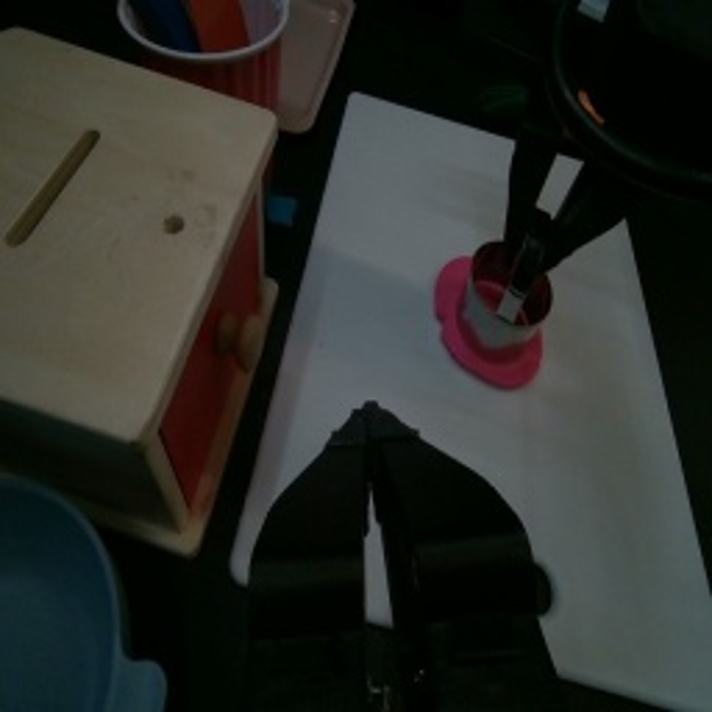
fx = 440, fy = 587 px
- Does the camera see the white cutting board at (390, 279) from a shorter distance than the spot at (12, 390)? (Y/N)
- N
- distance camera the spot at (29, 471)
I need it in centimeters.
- 20.2 centimeters
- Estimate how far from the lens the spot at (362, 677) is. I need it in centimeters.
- 6.7 centimeters
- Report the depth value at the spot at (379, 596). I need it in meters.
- 0.229 meters
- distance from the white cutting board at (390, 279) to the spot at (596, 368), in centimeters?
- 15.7 centimeters
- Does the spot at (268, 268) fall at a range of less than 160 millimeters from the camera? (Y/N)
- N
